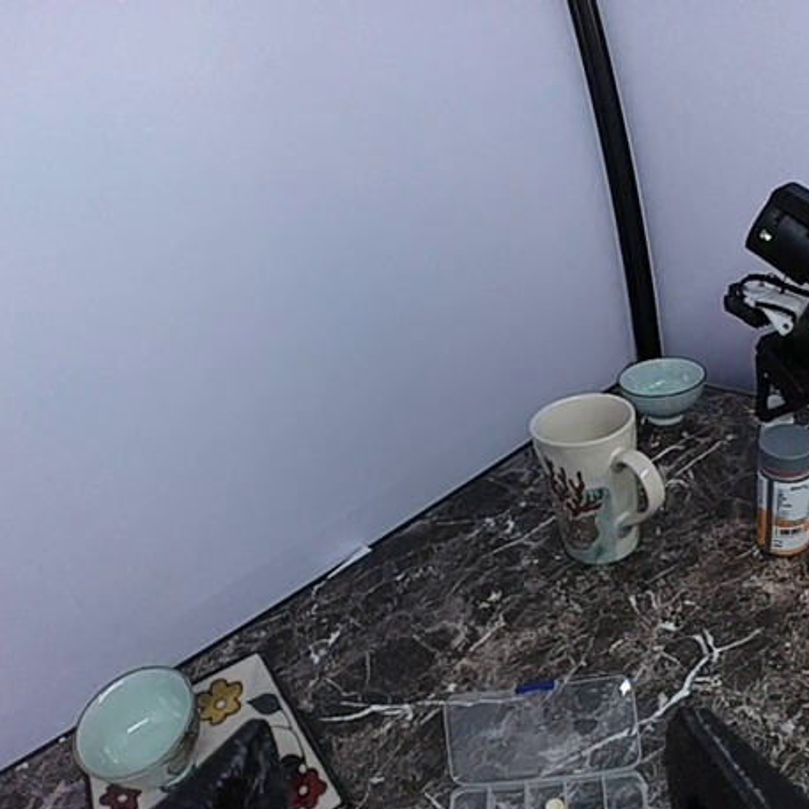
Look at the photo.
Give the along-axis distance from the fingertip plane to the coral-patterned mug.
37.0 centimeters in the pointing direction.

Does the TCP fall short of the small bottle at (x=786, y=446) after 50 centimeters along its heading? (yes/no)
No

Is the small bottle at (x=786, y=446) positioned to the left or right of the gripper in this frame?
Hmm, right.

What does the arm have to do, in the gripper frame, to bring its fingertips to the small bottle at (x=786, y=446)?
Shift 25.6 centimeters to the right, 10.9 centimeters down and 34.1 centimeters forward.

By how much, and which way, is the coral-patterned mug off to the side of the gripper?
It's 9.5 centimeters to the right.

